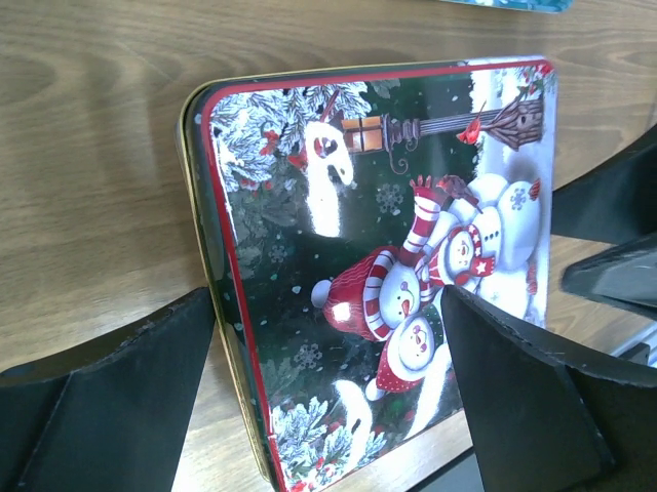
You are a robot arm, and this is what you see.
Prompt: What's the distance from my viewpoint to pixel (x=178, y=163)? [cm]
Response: About 17.4 cm.

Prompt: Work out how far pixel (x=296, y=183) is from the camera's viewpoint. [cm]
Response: It's 12.3 cm away.

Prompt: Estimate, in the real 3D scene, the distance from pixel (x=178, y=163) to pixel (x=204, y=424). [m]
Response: My estimate is 0.132 m.

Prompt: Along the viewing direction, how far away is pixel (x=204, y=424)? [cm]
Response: Looks like 20.6 cm.

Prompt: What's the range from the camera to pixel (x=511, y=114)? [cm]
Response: Around 15.2 cm.

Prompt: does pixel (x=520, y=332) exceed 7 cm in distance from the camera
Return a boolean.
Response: True

